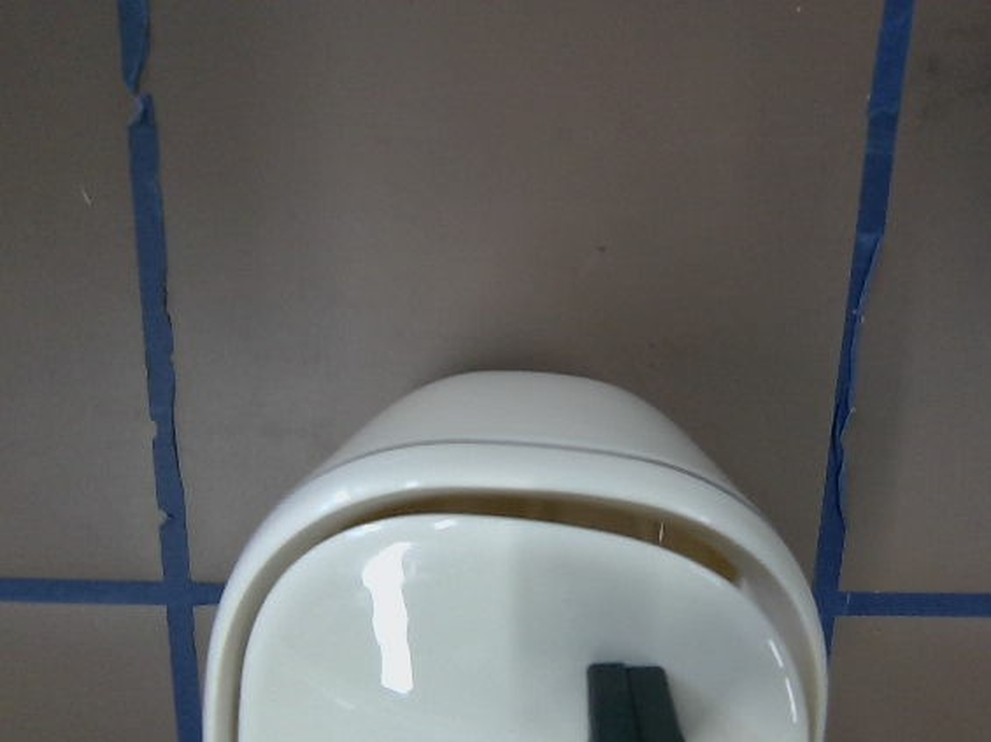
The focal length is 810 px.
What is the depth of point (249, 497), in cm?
29.6
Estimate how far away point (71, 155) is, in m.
0.264
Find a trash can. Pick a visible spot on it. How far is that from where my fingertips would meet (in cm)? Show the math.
Where the fingertips would meet: pixel (626, 720), depth ≈ 16.0 cm
Trash can: pixel (511, 476), depth ≈ 15.5 cm
Forward = object depth - fingertip depth = 15.5 - 16.0 = -0.5 cm
Right of the fingertips ≈ -2.2 cm
Down from the fingertips ≈ -4.8 cm
Total distance = √(forward² + right² + down²) = √((-0.5)² + (-2.2)² + (-4.8)²) = 5.3 cm
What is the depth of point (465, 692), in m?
0.160
